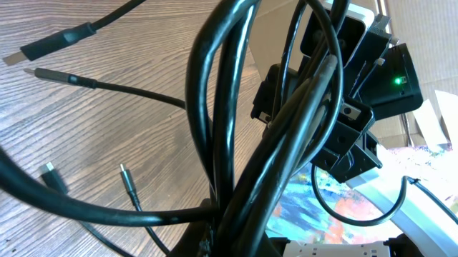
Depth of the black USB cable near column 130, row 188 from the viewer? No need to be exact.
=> Looks like 410 millimetres.
